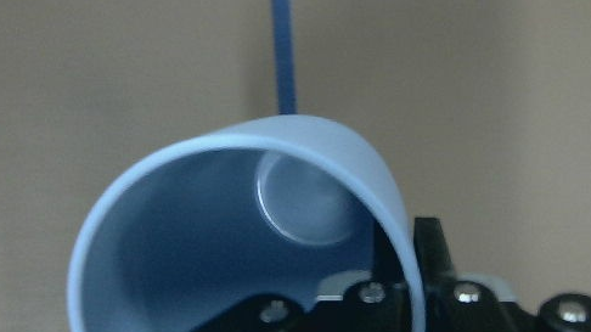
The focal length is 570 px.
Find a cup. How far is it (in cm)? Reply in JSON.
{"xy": [265, 206], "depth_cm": 23.6}
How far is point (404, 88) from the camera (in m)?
0.320
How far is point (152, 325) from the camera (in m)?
0.167
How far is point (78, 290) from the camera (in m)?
0.142
